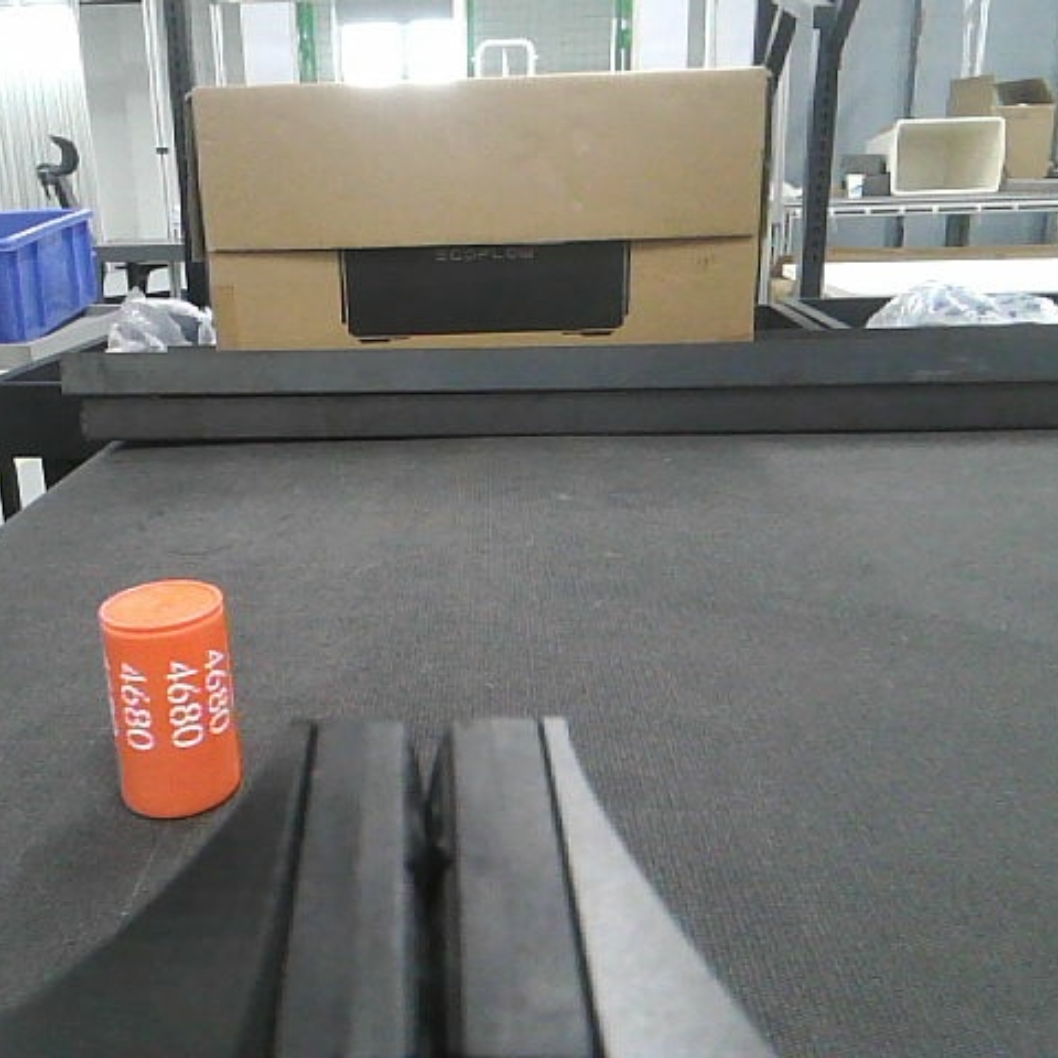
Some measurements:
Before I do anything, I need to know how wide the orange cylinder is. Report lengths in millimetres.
42 millimetres.
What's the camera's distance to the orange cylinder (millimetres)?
386 millimetres.
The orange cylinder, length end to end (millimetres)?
88 millimetres.
